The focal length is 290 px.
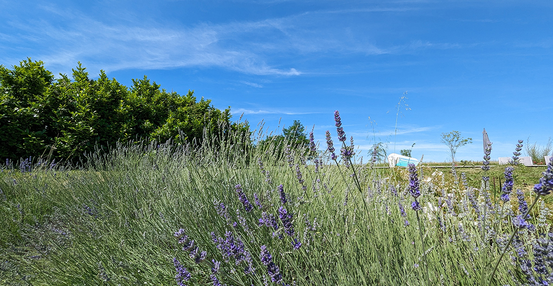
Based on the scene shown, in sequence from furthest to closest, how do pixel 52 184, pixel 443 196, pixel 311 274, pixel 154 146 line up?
pixel 154 146, pixel 52 184, pixel 443 196, pixel 311 274

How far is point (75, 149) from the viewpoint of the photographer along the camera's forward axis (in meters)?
7.34

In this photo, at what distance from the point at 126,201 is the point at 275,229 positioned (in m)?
2.57

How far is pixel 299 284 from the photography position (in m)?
1.70

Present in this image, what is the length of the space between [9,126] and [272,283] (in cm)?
848

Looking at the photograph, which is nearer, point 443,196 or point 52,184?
point 443,196

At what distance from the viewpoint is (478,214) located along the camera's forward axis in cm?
230

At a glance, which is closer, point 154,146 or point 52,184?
point 52,184

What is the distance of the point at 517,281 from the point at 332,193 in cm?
167

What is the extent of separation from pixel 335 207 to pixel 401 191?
161cm

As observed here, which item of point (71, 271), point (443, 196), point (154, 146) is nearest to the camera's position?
point (71, 271)

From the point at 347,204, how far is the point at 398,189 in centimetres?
173

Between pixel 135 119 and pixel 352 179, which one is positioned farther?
pixel 135 119

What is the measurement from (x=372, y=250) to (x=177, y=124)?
24.9 feet

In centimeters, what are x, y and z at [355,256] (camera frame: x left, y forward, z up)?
(-44, 163, -63)

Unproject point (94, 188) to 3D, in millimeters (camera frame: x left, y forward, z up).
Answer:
(2898, 4684, -731)

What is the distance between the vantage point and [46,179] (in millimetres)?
5379

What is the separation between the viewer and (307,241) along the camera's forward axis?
1750 millimetres

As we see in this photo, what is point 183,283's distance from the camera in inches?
68.0

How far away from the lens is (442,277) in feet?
5.06

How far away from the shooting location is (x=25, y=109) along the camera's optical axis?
23.3 ft

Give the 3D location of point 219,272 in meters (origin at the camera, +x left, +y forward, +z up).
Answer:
(0.31, 1.60, -0.71)

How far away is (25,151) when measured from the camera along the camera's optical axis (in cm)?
733
